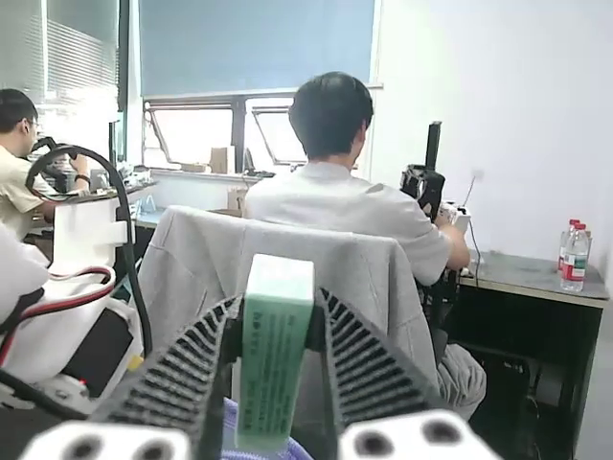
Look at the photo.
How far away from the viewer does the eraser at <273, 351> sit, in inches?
5.1 in
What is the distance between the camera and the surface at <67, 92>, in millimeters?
2711 mm
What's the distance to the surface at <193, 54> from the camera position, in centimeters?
265.5 cm
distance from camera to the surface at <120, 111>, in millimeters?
2878 mm
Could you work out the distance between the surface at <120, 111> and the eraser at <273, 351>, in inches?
121.8 in
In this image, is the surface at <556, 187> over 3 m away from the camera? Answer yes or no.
no
